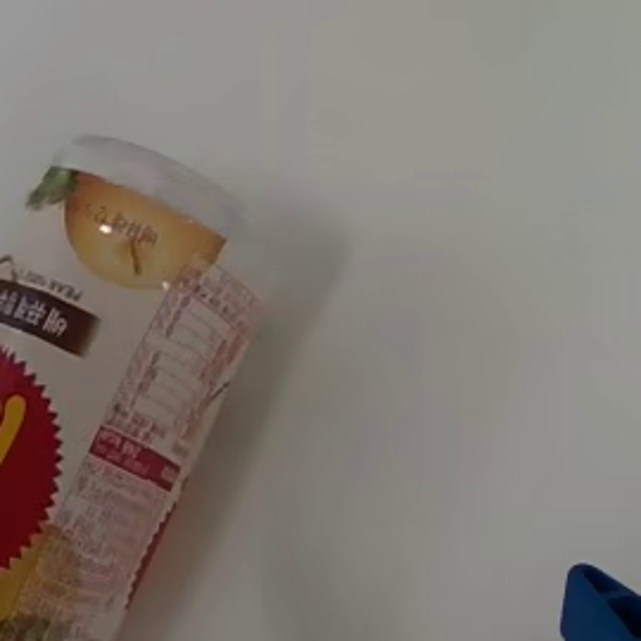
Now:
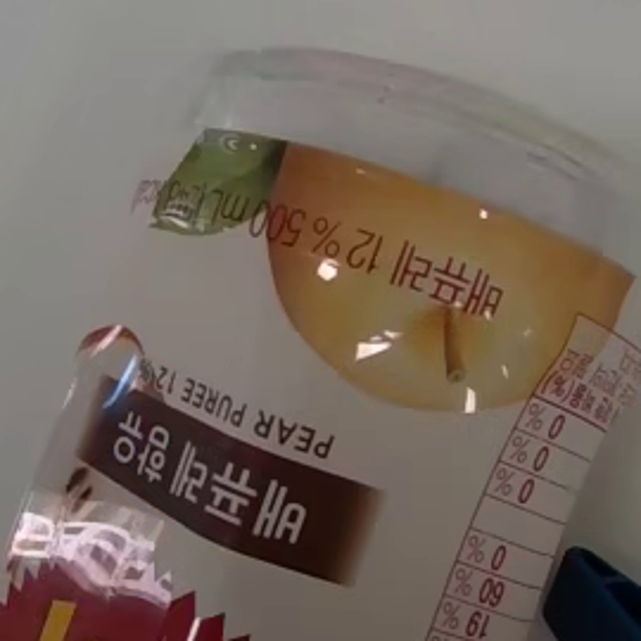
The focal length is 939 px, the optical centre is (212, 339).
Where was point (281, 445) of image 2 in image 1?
[59, 293]
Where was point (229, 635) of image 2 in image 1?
[27, 372]
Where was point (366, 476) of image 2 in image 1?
[95, 311]
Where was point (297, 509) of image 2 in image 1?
[63, 321]
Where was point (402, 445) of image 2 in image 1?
[111, 298]
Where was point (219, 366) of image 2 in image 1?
[40, 264]
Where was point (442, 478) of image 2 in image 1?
[128, 315]
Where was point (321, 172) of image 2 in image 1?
[90, 184]
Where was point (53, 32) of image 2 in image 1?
[17, 140]
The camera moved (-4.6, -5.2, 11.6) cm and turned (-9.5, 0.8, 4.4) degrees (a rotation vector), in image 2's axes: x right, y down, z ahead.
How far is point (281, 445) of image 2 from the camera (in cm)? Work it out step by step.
Same point in image 1: (59, 293)
Lens distortion: small
With the camera's turn undone = (59, 293) rotated by (9.5, -0.8, -4.4) degrees = (33, 147)
Shift in y = 147 - 445 = -298 px
Pixels from centre = 147 - 339 = -192 px
Depth = (focal length × move down - pixels from centre × move ahead) / shift = (939 × (-5.2) - (-192) × 11.6) / (-298) = (-4882.8 - (-2227.2)) / (-298) = -2655.6 / (-298) = 8.9 cm
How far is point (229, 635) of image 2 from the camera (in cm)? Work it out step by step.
Same point in image 1: (27, 372)
Lens distortion: small
With the camera's turn undone = (27, 372) rotated by (9.5, -0.8, -4.4) degrees = (9, 230)
Shift in y = 230 - 635 = -405 px
Pixels from centre = 230 - 339 = -109 px
Depth = (focal length × move down - pixels from centre × move ahead) / shift = (939 × (-5.2) - (-109) × 11.6) / (-405) = (-4882.8 - (-1264.4)) / (-405) = -3618.4 / (-405) = 8.9 cm
